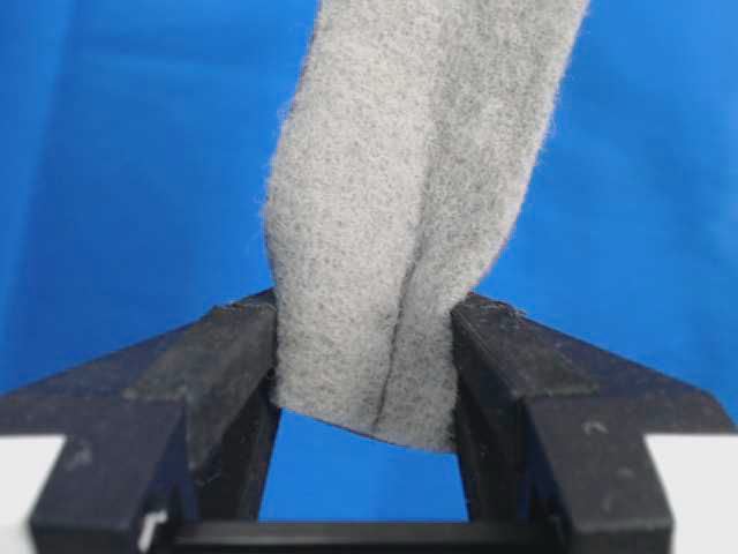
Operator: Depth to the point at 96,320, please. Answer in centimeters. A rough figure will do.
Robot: 26 centimeters
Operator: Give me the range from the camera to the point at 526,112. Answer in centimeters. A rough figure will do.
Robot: 13 centimeters
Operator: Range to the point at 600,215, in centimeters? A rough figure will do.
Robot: 26 centimeters
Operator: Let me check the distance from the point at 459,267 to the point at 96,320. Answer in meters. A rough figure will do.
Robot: 0.16 meters
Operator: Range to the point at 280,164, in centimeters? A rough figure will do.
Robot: 14 centimeters
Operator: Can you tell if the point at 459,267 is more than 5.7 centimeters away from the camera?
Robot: yes
